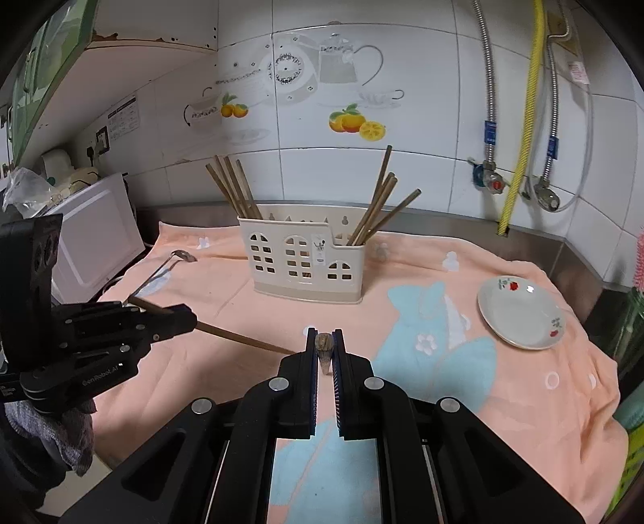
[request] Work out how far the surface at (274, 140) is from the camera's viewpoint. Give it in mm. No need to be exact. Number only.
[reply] 425
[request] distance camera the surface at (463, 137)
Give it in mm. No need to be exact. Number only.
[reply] 336
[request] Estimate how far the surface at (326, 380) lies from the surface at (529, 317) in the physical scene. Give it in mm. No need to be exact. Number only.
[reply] 369
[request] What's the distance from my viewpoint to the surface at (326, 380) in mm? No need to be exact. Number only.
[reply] 289
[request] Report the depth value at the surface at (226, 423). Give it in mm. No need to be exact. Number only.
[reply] 60
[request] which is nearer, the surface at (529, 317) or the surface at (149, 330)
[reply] surface at (149, 330)
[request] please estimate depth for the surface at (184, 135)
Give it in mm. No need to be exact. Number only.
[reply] 445
